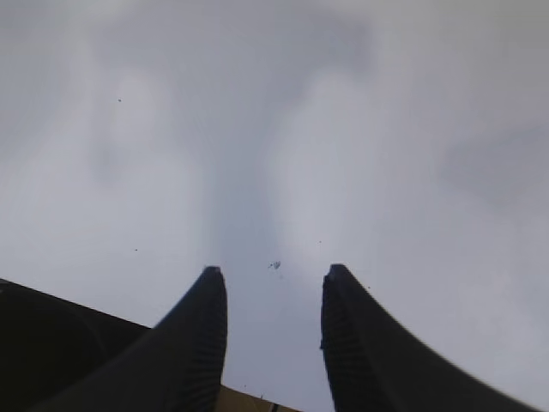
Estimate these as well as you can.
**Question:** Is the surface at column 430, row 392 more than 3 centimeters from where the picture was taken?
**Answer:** Yes.

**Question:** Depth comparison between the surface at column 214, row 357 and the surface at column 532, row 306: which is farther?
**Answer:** The surface at column 532, row 306.

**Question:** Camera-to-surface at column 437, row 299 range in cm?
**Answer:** 29.2 centimeters.

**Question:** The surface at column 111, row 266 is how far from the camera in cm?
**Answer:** 28.5 centimeters.

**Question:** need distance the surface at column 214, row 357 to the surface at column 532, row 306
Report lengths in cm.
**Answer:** 27.6 centimeters.

